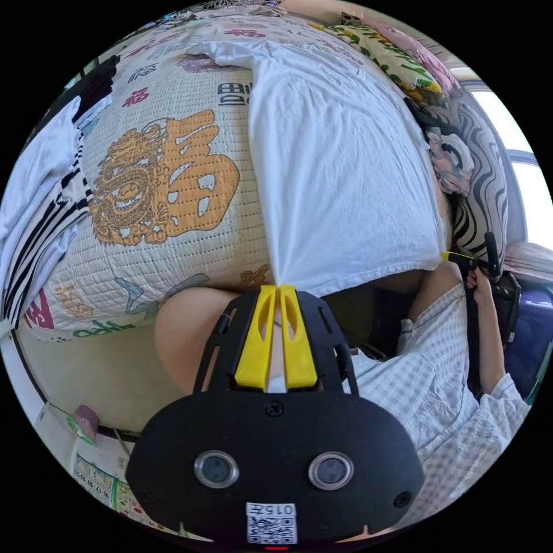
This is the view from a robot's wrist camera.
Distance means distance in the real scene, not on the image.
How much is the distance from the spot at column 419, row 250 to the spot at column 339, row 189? 298 mm.
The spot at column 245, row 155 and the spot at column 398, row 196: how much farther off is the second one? 93 mm.
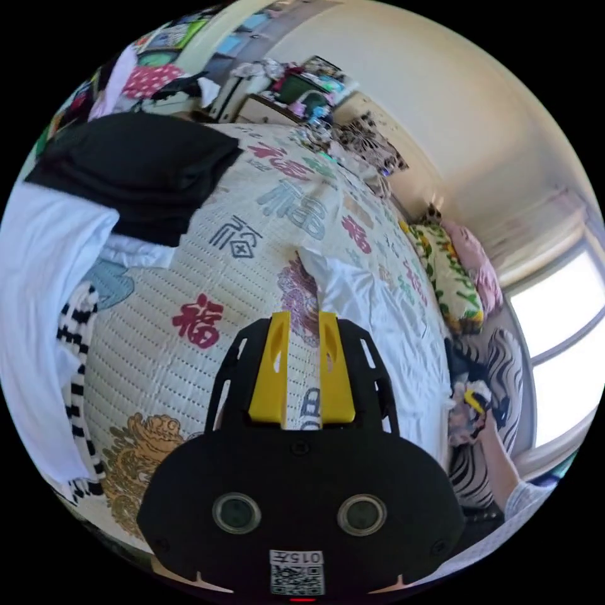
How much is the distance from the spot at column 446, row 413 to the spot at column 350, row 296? 647 mm.
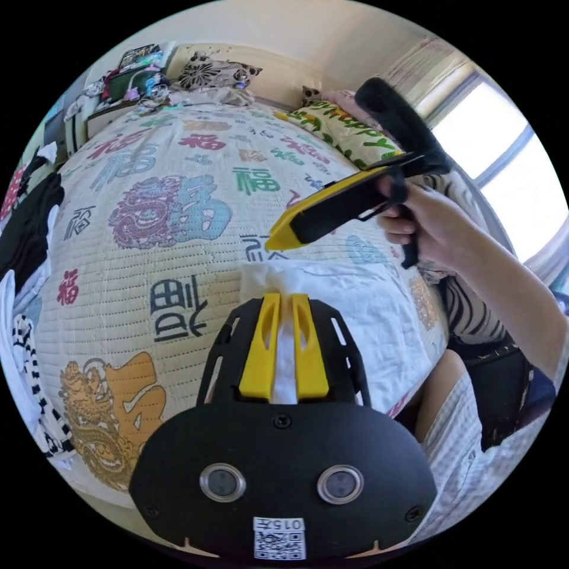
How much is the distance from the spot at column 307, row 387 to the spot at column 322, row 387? 6 mm.
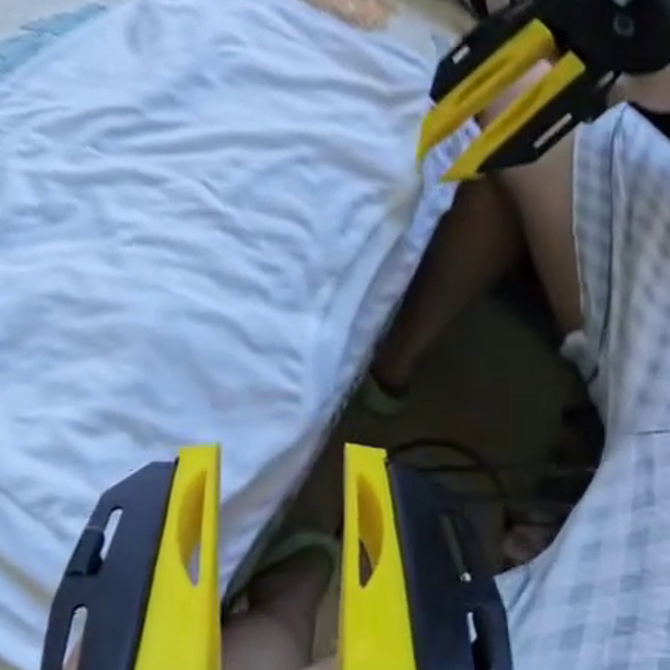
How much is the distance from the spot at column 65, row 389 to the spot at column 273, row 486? 131 mm.
